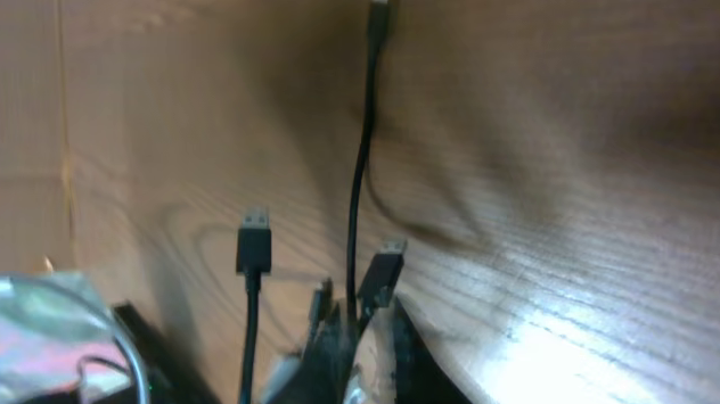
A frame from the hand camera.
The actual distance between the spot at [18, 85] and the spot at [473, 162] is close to 899 mm.
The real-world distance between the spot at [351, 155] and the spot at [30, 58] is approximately 825 mm.
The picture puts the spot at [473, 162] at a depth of 169 mm.
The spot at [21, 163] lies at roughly 719 mm from the camera.
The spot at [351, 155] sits 219 mm from the camera.
